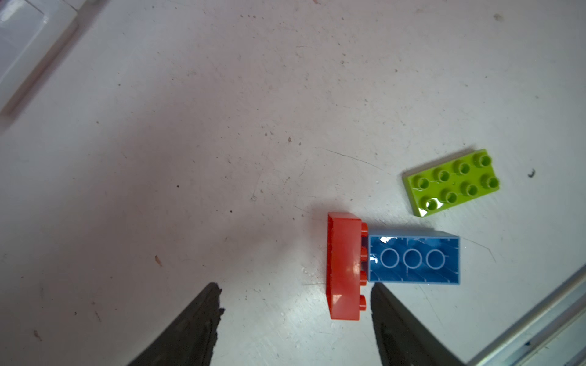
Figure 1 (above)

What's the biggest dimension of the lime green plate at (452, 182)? about 0.066m
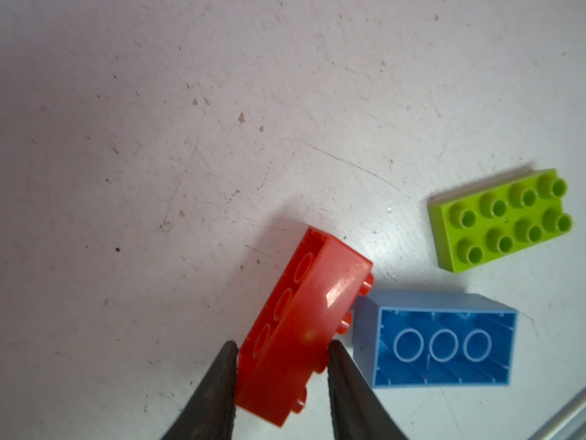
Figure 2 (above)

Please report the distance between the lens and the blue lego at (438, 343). about 0.105m
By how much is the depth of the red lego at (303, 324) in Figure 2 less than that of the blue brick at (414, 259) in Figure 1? 0.064m
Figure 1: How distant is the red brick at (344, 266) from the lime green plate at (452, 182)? about 0.103m
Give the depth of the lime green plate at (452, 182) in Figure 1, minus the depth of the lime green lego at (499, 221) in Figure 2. 0.040m
